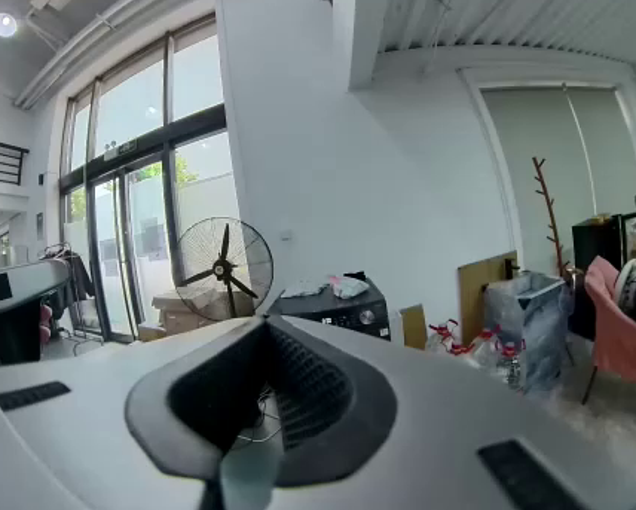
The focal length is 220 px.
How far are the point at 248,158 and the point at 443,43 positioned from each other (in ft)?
5.400

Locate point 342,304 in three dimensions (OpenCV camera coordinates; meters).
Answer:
(0.099, 0.195, 0.913)

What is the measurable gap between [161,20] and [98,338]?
3967 mm

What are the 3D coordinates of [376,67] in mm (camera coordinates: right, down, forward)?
(477, -1263, 1248)

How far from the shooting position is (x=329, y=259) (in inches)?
60.71

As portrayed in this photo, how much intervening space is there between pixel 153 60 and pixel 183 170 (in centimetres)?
161.6

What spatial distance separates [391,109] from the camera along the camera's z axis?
1.342 meters

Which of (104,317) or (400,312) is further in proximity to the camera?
(104,317)

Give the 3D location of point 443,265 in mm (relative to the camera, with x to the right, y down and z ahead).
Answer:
(847, 89, 1492)

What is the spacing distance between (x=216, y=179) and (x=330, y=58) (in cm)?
135.2

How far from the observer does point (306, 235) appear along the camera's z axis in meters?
1.526

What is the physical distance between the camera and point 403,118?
1348mm

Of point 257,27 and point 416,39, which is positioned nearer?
point 416,39

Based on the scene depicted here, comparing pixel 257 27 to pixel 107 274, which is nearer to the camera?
pixel 257 27

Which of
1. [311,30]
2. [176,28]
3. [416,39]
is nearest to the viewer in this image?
[416,39]

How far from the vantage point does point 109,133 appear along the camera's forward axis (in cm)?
168.5

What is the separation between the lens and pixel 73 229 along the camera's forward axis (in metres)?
1.848

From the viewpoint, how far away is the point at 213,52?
1.510 m

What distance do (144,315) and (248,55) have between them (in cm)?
273.7

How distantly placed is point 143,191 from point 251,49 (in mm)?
1730

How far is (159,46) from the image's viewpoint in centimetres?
149.8

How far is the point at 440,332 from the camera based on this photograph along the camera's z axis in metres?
1.262

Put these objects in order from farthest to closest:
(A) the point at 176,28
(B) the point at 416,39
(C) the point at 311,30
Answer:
(A) the point at 176,28 > (C) the point at 311,30 > (B) the point at 416,39
